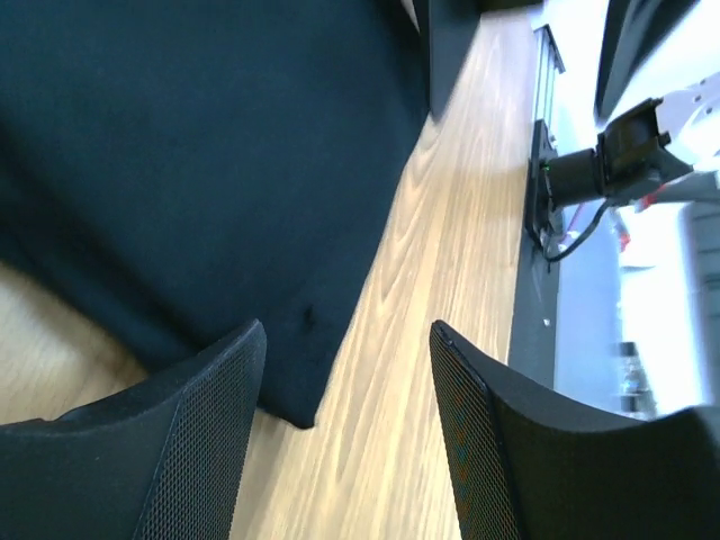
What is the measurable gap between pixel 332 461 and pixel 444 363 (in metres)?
0.107

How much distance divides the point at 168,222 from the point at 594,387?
0.661 m

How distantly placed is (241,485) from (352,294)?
104 millimetres

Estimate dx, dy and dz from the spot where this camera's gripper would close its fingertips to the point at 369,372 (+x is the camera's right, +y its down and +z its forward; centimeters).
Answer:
(0.9, 3.6, 8.8)

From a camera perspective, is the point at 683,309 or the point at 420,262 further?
the point at 683,309

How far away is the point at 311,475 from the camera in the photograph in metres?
0.194

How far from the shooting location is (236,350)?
120mm

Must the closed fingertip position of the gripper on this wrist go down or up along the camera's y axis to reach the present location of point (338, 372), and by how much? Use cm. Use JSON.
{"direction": "down", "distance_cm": 3.1}

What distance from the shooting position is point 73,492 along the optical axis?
57 mm

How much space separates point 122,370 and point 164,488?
73 mm

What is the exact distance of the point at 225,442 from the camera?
4.35 inches

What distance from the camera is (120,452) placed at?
64 mm

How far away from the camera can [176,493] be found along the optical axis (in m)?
0.082

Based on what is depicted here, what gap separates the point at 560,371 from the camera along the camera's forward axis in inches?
20.32

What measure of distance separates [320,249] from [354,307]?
0.131 feet

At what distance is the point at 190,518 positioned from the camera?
0.089m

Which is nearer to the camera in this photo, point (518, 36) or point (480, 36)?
point (480, 36)

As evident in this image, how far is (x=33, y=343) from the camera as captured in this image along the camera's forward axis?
0.121 metres

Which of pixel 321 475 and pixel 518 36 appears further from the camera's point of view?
pixel 518 36

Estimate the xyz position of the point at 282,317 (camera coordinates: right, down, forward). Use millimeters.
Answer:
(-34, 18, 187)

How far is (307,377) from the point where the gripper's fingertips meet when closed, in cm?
5.7

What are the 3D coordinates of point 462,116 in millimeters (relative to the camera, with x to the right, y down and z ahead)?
(90, -144, 394)

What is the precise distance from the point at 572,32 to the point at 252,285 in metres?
0.768

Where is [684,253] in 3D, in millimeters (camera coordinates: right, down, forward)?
(1911, -135, 2591)

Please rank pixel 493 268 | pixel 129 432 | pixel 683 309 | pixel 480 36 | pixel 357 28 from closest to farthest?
1. pixel 129 432
2. pixel 357 28
3. pixel 493 268
4. pixel 480 36
5. pixel 683 309

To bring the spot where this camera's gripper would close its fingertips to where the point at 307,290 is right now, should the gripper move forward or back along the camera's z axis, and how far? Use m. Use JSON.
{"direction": "forward", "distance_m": 0.052}

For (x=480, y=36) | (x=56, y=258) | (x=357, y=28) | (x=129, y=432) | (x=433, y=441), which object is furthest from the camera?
(x=480, y=36)
